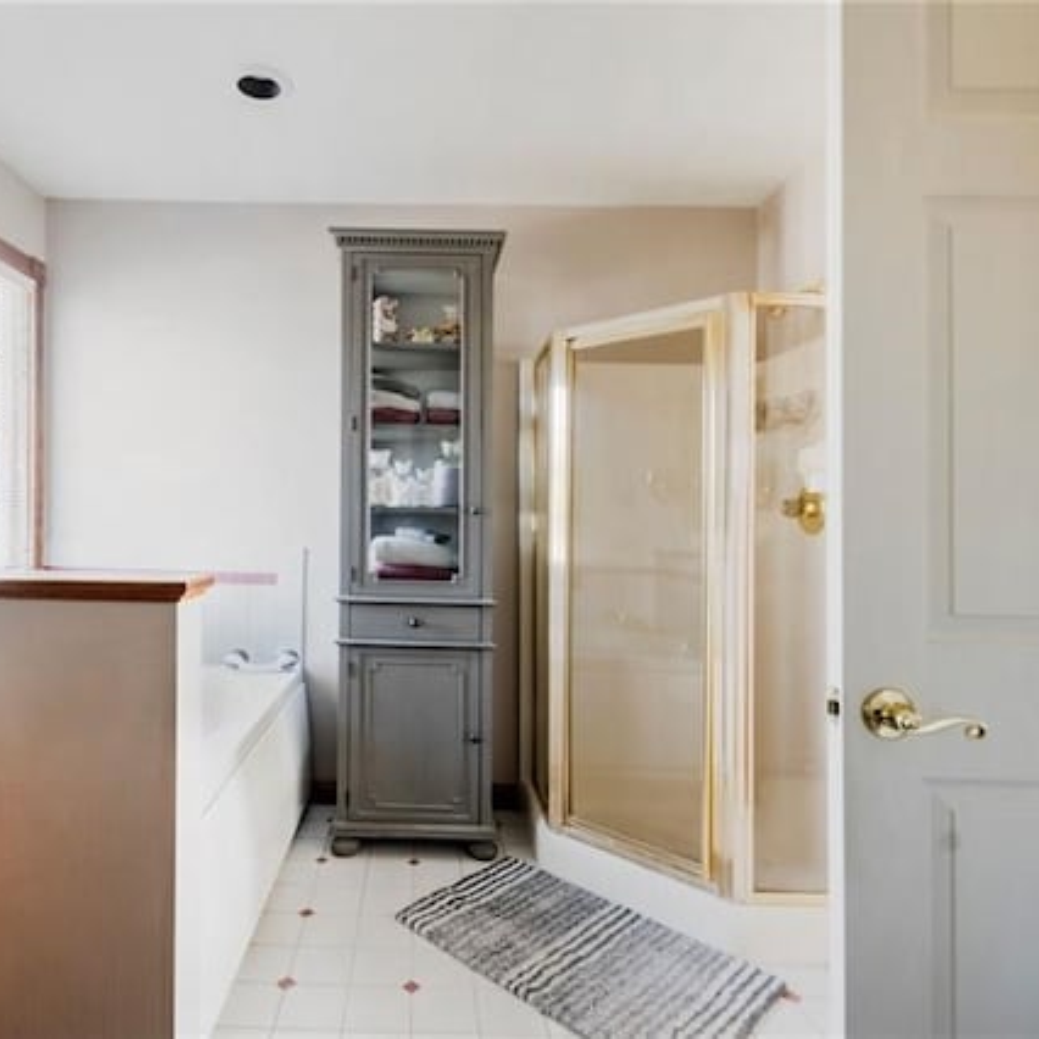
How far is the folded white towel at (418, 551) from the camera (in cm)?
250.0
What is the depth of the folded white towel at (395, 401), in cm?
252.7
